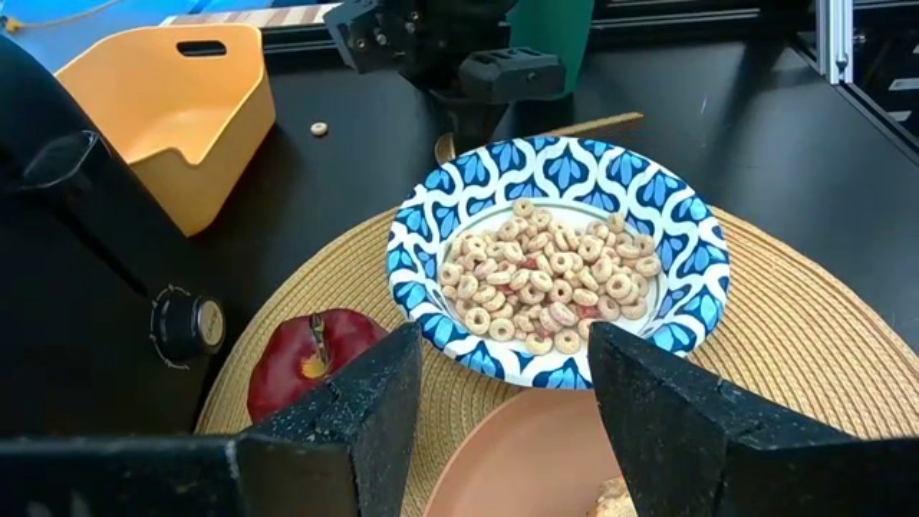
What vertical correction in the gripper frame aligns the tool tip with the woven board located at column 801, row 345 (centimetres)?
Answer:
Down: 7.1 cm.
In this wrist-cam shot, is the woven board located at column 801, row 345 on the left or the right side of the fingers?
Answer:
Right.
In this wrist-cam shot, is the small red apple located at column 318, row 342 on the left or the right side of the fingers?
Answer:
Left.
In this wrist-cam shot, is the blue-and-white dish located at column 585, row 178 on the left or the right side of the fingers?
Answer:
Right.
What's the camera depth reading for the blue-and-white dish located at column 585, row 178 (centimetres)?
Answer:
31.2 cm.
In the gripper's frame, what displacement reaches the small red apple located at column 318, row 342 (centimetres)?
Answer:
Left: 6.6 cm, down: 3.4 cm and forward: 6.1 cm.
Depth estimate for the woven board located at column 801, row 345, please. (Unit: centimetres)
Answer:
24.8 cm.
